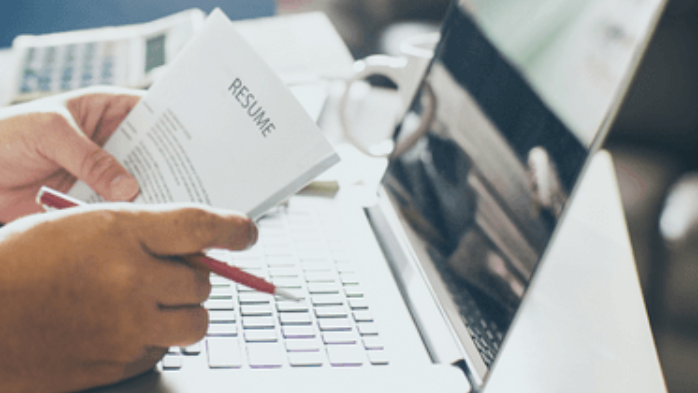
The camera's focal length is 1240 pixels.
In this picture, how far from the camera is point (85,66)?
902 millimetres
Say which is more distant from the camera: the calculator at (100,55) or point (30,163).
the calculator at (100,55)
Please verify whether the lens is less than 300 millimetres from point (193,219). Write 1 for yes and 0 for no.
0
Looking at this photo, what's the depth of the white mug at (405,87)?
837 millimetres
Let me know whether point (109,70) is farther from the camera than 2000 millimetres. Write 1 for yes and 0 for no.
0
